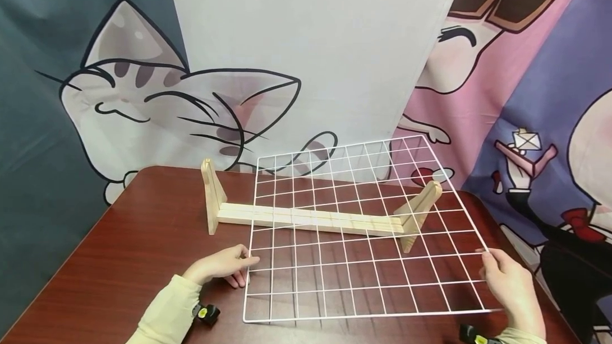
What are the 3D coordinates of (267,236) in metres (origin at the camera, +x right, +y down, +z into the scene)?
(-0.090, 0.165, 0.598)

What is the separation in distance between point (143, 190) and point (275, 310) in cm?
48.8

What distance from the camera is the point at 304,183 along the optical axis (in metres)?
0.785

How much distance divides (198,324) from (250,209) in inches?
10.59

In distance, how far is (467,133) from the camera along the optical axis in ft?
2.187

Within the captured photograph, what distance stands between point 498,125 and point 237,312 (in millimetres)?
725

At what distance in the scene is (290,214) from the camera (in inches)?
24.91

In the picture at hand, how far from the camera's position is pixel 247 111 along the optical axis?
642mm

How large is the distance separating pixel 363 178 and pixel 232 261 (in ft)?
1.639

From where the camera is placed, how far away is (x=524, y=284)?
1.323 feet

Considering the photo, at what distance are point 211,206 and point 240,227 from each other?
0.323 feet

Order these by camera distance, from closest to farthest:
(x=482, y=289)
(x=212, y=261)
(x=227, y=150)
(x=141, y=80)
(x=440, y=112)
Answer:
1. (x=212, y=261)
2. (x=482, y=289)
3. (x=141, y=80)
4. (x=440, y=112)
5. (x=227, y=150)

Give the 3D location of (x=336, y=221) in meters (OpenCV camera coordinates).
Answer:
(0.073, 0.131, 0.623)

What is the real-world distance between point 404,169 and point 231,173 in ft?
1.688

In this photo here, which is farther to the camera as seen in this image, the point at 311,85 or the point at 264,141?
the point at 264,141

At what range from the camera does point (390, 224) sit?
2.071 feet

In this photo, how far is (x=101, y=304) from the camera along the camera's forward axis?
0.453m

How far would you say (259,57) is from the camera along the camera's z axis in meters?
0.548

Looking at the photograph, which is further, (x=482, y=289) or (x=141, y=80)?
(x=141, y=80)

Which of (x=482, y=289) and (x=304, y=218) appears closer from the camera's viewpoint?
(x=482, y=289)

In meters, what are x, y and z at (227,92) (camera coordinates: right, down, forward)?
(-0.182, -0.205, 0.603)

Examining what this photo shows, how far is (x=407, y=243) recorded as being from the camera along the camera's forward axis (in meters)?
0.602

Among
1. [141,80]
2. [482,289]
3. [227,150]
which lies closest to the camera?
[482,289]
